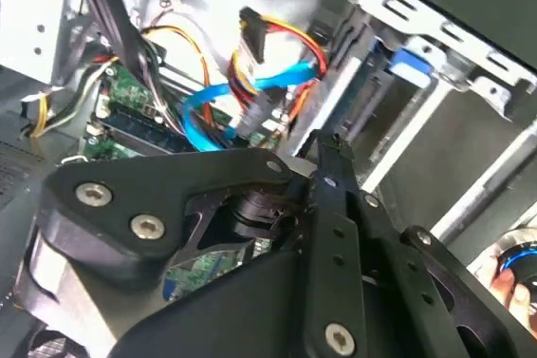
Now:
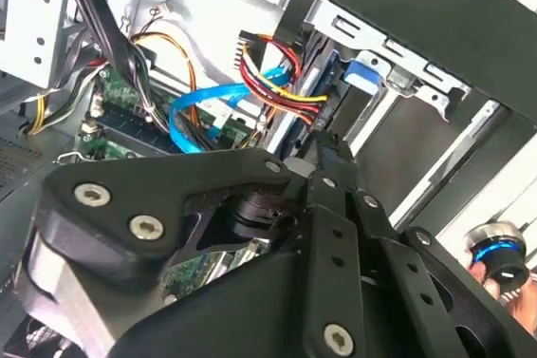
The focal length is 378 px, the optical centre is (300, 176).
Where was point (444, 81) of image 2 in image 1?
[510, 70]
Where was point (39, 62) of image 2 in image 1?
[39, 53]
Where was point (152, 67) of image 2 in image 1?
[162, 64]
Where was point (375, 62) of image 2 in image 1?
[427, 49]
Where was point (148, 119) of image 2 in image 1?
[158, 119]
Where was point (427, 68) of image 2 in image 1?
[490, 56]
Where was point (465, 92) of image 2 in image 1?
[533, 84]
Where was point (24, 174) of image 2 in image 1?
[25, 179]
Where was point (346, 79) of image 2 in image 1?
[393, 69]
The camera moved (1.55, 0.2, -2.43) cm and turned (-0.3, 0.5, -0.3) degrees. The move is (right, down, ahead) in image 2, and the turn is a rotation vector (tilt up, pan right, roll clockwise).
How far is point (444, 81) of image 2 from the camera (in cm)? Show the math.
Same point in image 1: (510, 70)
Lens distortion: small
Without the rotation = (510, 70) rotated by (0.3, -0.5, 0.3) degrees = (507, 69)
Shift in x = 507 − 444 = 63 px
Pixels from centre = 507 − 300 = 207 px
Depth = (focal length × move right − pixels from centre × move ahead) / shift = (378 × 1.55 − 207 × (-2.43)) / 63 = (585.9 − (-503.01)) / 63 = 1088.91 / 63 = 17.3 cm
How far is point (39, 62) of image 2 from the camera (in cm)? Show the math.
Same point in image 1: (39, 53)
Lens distortion: small
Without the rotation = (39, 53) rotated by (0.3, -0.5, 0.3) degrees = (34, 49)
Shift in y = 49 − 62 = -13 px
Pixels from centre = 49 − 176 = -127 px
Depth = (focal length × move down − pixels from centre × move ahead) / shift = (378 × 0.2 − (-127) × (-2.43)) / (-13) = (75.6 − 308.61) / (-13) = -233.01 / (-13) = 17.9 cm
